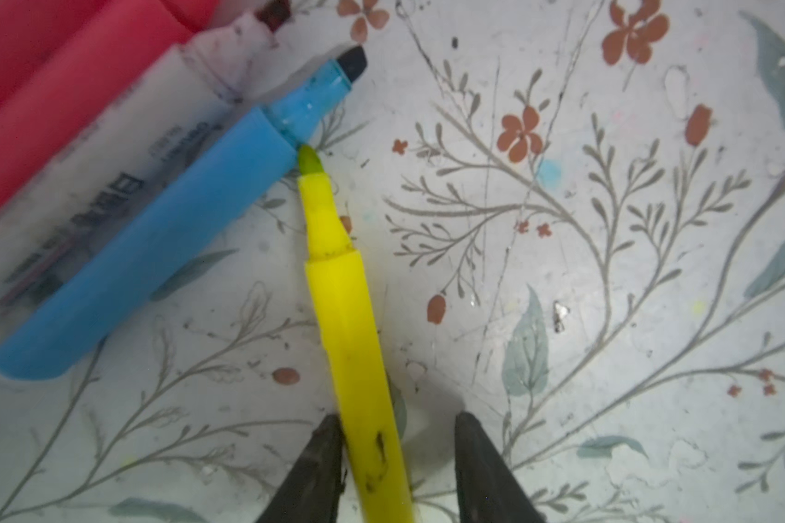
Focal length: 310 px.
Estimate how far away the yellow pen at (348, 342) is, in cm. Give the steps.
Real size ≈ 1.4 cm
Edge pixels: (324, 348), (378, 336)
Size in pixels = √((378 - 324)² + (348 - 336)²) = 55 px
Distance = focal length · real size / size in pixels = 310 · 1.4 / 55 = 7.9 cm
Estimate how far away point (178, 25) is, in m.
0.068
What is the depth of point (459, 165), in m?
0.084
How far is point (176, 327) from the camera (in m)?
0.092
